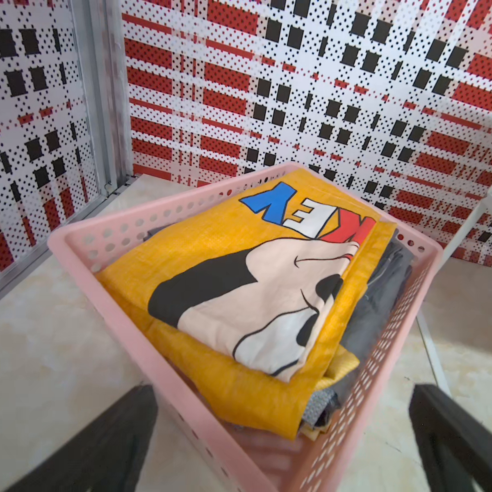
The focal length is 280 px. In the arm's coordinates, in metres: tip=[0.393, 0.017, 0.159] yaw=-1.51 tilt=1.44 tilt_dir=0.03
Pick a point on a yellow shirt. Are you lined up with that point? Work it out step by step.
Yellow shirt: at (225, 255)
Going straight down, the gripper lands at: (250, 473)
Offset right in the image: about -0.038 m
Offset up in the image: about 0.161 m
Image right, in the arm's axes = (cos(yaw), sin(yaw)) = (cos(-1.51), sin(-1.51)) = (0.061, -0.998)
Image up, in the arm's axes = (-sin(yaw), cos(yaw)) = (0.998, 0.061)
Move = offset right * image right + offset up * image up = -0.038 * (0.061, -0.998) + 0.161 * (0.998, 0.061) = (0.158, 0.048) m
Target = tip + move = (0.393, 0.017) + (0.158, 0.048) = (0.551, 0.065) m
Distance to move = sqrt(0.158^2 + 0.048^2) = 0.165 m
Lined up (within 0.02 m)? 0.165 >= 0.02, so no
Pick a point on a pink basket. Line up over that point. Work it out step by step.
Pink basket: at (157, 208)
Going straight down, the gripper lands at: (250, 473)
Offset right in the image: about -0.115 m
Offset up in the image: about 0.198 m
Image right, in the arm's axes = (cos(yaw), sin(yaw)) = (cos(-1.51), sin(-1.51)) = (0.061, -0.998)
Image up, in the arm's axes = (-sin(yaw), cos(yaw)) = (0.998, 0.061)
Move = offset right * image right + offset up * image up = -0.115 * (0.061, -0.998) + 0.198 * (0.998, 0.061) = (0.191, 0.127) m
Target = tip + move = (0.393, 0.017) + (0.191, 0.127) = (0.584, 0.144) m
Distance to move = sqrt(0.191^2 + 0.127^2) = 0.229 m
Lined up before moving (within 0.02 m)? 0.229 >= 0.02, so no
